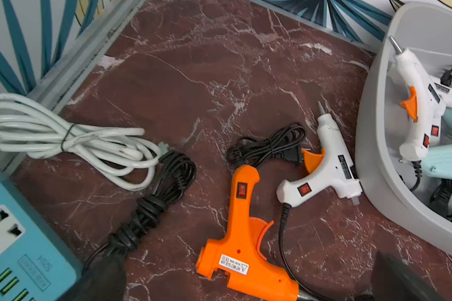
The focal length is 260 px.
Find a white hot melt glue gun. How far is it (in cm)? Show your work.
Position in the image: (331, 169)
Edge pixels: (303, 154), (359, 182)
Span in pixels = sqrt((359 - 303)^2 + (182 - 154)^2) = 63 px
Actual span ≈ 7.5 cm
Depth = focal length * actual span / span in pixels = 260 * 7.5 / 63 = 31.0 cm
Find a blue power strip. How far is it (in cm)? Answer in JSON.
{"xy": [8, 247], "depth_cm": 21.8}
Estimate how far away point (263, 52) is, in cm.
41.1
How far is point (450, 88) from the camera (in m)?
0.388
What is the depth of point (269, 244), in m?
0.291
